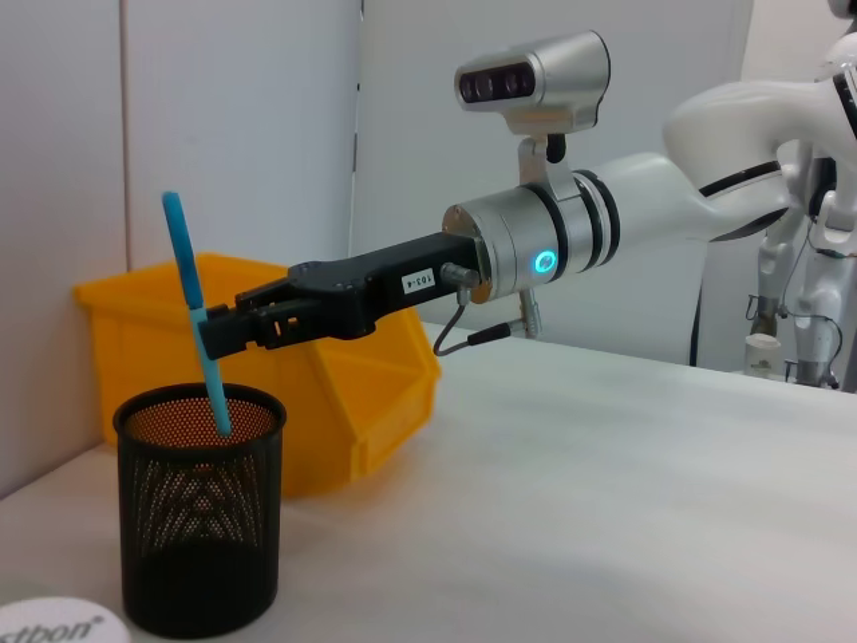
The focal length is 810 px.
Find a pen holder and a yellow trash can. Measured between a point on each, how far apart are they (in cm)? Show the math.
Pen holder: pixel (197, 489), depth: about 38.3 cm
Yellow trash can: pixel (358, 395), depth: about 63.1 cm
Difference across the image: about 6.0 cm
Depth difference = 63.1 - 38.3 = 24.8 cm
Total distance = sqrt(difference across the image^2 + depth difference^2) = sqrt(6.0^2 + 24.8^2) = 25.5 cm
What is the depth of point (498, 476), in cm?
59.4
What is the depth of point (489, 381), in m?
0.778
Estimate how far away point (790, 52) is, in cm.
242.0
